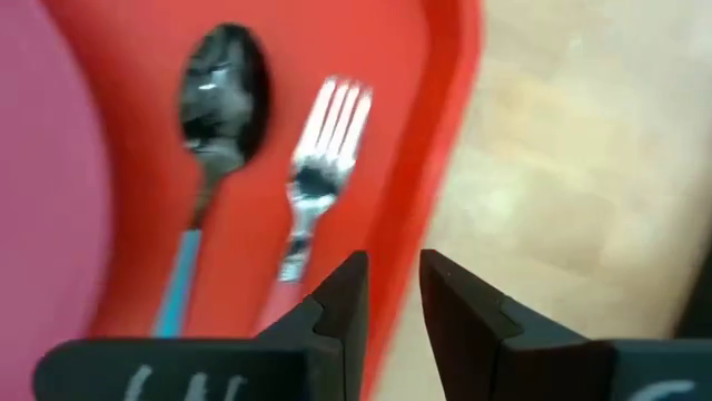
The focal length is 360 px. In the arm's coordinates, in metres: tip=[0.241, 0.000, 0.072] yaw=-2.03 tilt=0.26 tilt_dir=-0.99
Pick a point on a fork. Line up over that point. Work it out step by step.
Fork: pixel (327, 146)
Going straight down, the gripper lands at: (356, 215)
Gap right in the picture ≈ -0.015 m
Gap up in the picture ≈ 0.036 m
Picture right, in the arm's axes = (cos(yaw), sin(yaw)) = (cos(-2.03), sin(-2.03)) = (-0.443, -0.896)
Picture up, in the arm's axes = (-sin(yaw), cos(yaw)) = (0.896, -0.443)
Move = gap right · picture right + gap up · picture up = -0.015 · (-0.443, -0.896) + 0.036 · (0.896, -0.443) = (0.039, -0.003) m
Goal = tip + move = (0.241, 0.000) + (0.039, -0.003) = (0.280, -0.003) m
Distance to move = √(0.039² + (-0.003)²) = 0.039 m
Lined up to begin with (within 0.02 m)? 0.039 ≥ 0.02, so no
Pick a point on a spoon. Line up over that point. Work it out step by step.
Spoon: pixel (226, 82)
Going straight down, the gripper lands at: (356, 215)
Gap right in the picture ≈ -0.060 m
Gap up in the picture ≈ 0.062 m
Picture right, in the arm's axes = (cos(yaw), sin(yaw)) = (cos(-2.03), sin(-2.03)) = (-0.443, -0.896)
Picture up, in the arm's axes = (-sin(yaw), cos(yaw)) = (0.896, -0.443)
Move = gap right · picture right + gap up · picture up = -0.060 · (-0.443, -0.896) + 0.062 · (0.896, -0.443) = (0.082, 0.026) m
Goal = tip + move = (0.241, 0.000) + (0.082, 0.026) = (0.323, 0.026) m
Distance to move = √(0.082² + 0.026²) = 0.086 m
Lined up to begin with (within 0.02 m)? 0.086 ≥ 0.02, so no
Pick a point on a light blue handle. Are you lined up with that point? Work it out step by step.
Light blue handle: pixel (169, 323)
Going straight down, the gripper lands at: (356, 215)
Gap right in the picture ≈ -0.097 m
Gap up in the picture ≈ -0.054 m
Picture right, in the arm's axes = (cos(yaw), sin(yaw)) = (cos(-2.03), sin(-2.03)) = (-0.443, -0.896)
Picture up, in the arm's axes = (-sin(yaw), cos(yaw)) = (0.896, -0.443)
Move = gap right · picture right + gap up · picture up = -0.097 · (-0.443, -0.896) + (-0.054) · (0.896, -0.443) = (-0.005, 0.111) m
Goal = tip + move = (0.241, 0.000) + (-0.005, 0.111) = (0.236, 0.111) m
Distance to move = √((-0.005)² + 0.111²) = 0.111 m
Lined up (within 0.02 m)? 0.111 ≥ 0.02, so no
